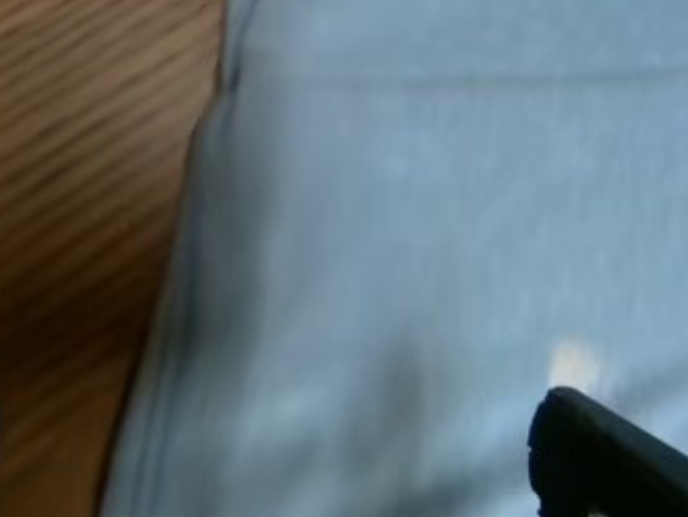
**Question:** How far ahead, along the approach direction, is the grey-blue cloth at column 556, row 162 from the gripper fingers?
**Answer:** 7.0cm

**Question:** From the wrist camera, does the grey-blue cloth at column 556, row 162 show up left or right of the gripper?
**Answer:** right

